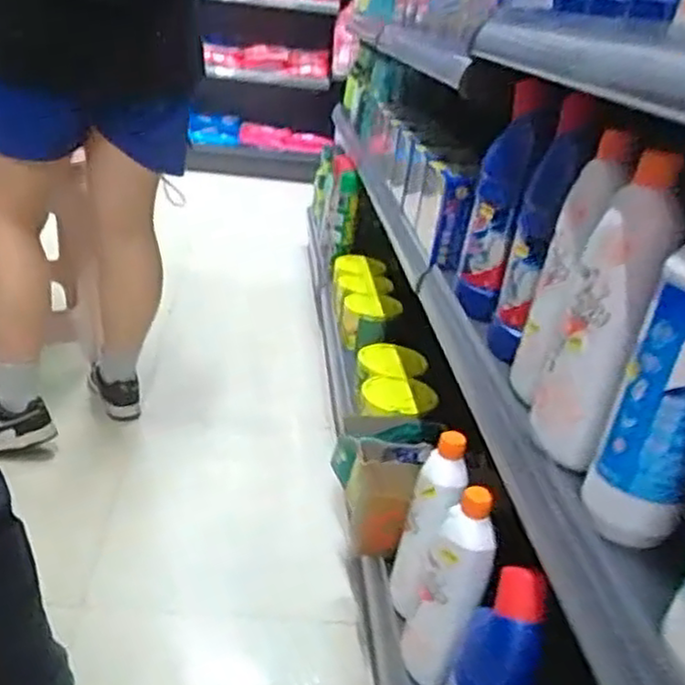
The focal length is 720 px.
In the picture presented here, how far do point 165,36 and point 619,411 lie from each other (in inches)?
40.81

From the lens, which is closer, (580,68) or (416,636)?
(580,68)

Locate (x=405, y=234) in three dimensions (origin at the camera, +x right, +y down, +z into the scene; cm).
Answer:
(10.2, -17.6, 125.5)

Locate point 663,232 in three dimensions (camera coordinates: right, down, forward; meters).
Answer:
(0.222, -0.074, 0.536)

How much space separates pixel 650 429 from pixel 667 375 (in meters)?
0.040

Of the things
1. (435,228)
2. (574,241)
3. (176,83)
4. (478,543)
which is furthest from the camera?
(176,83)

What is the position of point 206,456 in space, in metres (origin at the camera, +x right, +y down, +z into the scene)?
(-0.382, 0.323, 1.982)

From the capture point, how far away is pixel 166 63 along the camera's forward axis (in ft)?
4.197

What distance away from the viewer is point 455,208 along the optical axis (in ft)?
3.537

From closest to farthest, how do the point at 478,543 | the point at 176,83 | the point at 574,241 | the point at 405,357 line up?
1. the point at 574,241
2. the point at 478,543
3. the point at 176,83
4. the point at 405,357

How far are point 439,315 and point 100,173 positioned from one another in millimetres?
730

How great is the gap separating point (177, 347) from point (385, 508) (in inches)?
58.58

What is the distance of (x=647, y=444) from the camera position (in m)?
0.521

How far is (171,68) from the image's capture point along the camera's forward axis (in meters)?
1.285

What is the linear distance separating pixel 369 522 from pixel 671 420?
609mm

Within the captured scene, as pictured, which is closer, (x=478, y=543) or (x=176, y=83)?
(x=478, y=543)

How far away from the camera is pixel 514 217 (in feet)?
2.818

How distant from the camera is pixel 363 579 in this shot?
1035mm

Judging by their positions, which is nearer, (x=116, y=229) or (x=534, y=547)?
(x=534, y=547)

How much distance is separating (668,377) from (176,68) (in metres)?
1.055

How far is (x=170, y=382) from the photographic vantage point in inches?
88.99

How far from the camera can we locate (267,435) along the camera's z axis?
1936mm

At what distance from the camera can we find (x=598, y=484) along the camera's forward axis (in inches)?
22.04
